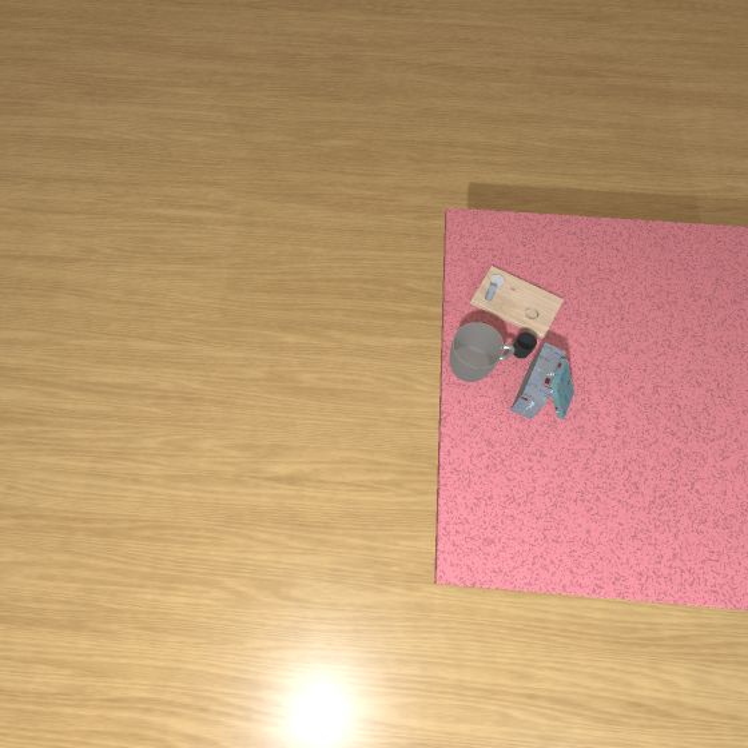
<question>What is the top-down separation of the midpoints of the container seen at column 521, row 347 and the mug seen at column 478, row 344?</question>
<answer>114 mm.</answer>
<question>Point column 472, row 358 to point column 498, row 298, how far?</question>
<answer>157 mm.</answer>
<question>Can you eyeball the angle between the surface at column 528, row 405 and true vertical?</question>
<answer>1°.</answer>
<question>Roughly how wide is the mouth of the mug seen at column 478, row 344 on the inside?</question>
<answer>96 mm.</answer>
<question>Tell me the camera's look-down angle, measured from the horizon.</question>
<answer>67°.</answer>
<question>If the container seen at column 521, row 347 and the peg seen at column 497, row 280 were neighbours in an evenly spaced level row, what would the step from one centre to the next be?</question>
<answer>166 mm.</answer>
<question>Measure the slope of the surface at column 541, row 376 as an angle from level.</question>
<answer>1°.</answer>
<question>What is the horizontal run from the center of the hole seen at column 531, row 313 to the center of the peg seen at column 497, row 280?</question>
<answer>103 mm.</answer>
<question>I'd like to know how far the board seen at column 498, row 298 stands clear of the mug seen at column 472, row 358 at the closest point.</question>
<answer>89 mm.</answer>
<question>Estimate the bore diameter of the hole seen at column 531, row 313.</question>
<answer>30 mm.</answer>
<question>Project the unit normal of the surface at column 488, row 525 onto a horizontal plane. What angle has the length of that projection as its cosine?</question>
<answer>90°.</answer>
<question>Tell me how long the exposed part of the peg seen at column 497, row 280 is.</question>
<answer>9 mm.</answer>
